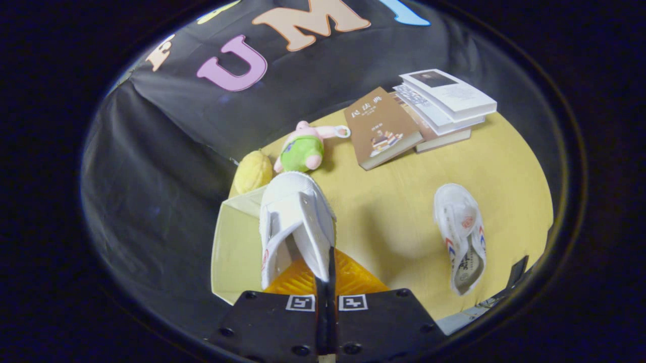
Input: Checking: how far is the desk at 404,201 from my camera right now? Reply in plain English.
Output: The camera sees the desk at 404,201 at a depth of 33.1 centimeters.
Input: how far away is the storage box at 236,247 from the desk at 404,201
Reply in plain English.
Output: The desk at 404,201 and the storage box at 236,247 sit about 42.1 centimeters from each other.
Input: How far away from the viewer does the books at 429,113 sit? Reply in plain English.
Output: From the viewpoint of this photo, the books at 429,113 is 30.9 centimeters away.
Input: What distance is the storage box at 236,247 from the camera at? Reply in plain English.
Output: The z-distance from the camera to the storage box at 236,247 is 35.2 centimeters.
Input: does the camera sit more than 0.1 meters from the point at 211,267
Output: yes
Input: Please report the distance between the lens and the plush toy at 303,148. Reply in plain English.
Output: The plush toy at 303,148 appears at a camera distance of 41.4 centimeters.
